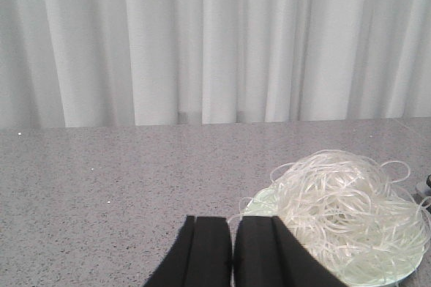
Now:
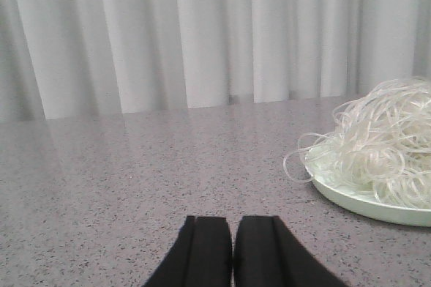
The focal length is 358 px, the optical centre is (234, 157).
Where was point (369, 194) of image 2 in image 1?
hidden
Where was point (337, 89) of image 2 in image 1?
[281, 114]
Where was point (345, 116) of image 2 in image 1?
[282, 184]
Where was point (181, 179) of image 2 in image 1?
[127, 226]
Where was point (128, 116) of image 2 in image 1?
[72, 131]
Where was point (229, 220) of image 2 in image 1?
hidden
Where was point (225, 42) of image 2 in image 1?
[176, 61]
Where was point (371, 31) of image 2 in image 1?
[314, 61]
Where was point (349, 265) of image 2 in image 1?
out of view
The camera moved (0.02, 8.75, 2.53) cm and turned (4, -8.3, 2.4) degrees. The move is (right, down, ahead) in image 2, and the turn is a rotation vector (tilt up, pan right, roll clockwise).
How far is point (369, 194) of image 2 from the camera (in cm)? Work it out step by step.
Match in image 1: hidden, so can't triangulate
Depth: about 30.6 cm
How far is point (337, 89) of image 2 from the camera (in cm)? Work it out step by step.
Match in image 1: (281, 114)
Lens distortion: small
Without the rotation = (281, 114) rotated by (-4, 8.3, -2.4) degrees = (333, 135)
Parallax in y = 135 - 89 = 46 px
Pixels from centre = 135 - 157 = -22 px
Depth = (focal length * move down - pixels from centre * move ahead) / parallax = (358 * 8.75 - (-22) * 2.53) / 46 = (3132.5 - (-55.66)) / 46 = 3188.16 / 46 = 69.3 cm
